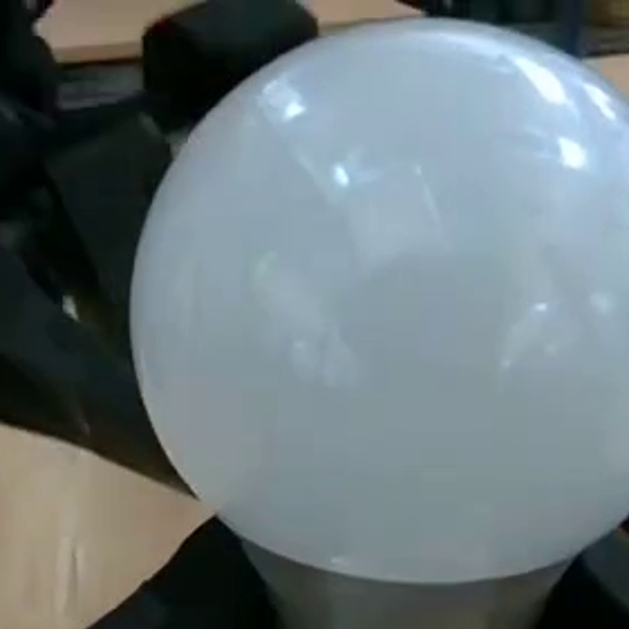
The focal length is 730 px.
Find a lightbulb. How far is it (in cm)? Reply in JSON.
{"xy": [421, 294], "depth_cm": 5.5}
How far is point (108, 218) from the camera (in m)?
0.147
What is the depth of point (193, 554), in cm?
8.2
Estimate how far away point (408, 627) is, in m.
0.068
